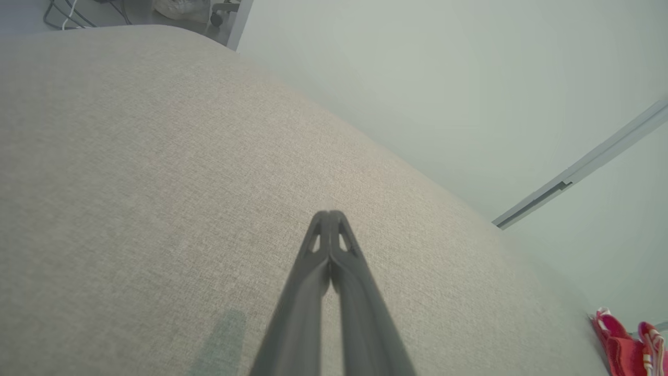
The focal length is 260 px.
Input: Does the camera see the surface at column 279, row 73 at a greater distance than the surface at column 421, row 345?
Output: yep
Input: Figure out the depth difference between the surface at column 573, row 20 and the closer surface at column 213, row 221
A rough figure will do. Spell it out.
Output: thirty-three centimetres
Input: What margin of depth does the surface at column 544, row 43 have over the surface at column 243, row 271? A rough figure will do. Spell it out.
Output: thirty-eight centimetres
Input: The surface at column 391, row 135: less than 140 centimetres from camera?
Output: yep
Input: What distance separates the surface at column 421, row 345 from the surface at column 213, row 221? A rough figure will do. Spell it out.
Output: eighteen centimetres
